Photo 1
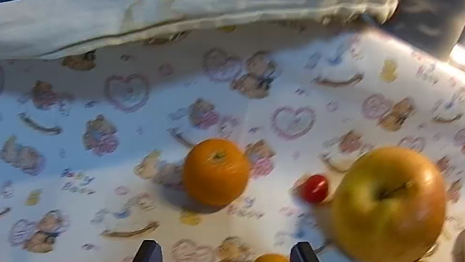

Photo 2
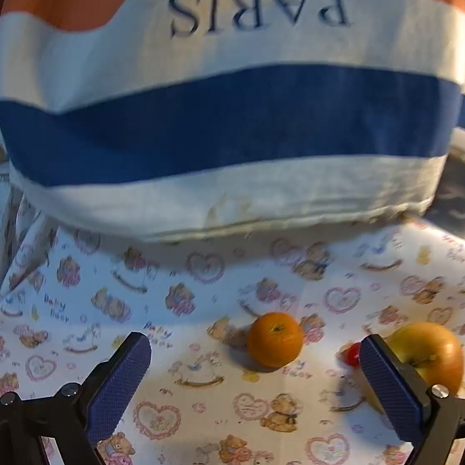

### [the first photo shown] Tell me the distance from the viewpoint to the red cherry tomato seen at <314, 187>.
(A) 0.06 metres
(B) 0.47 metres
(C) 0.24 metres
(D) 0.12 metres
C

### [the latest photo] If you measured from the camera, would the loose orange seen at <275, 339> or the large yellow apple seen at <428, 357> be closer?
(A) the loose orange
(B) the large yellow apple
B

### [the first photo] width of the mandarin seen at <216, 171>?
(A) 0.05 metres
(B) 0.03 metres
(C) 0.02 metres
A

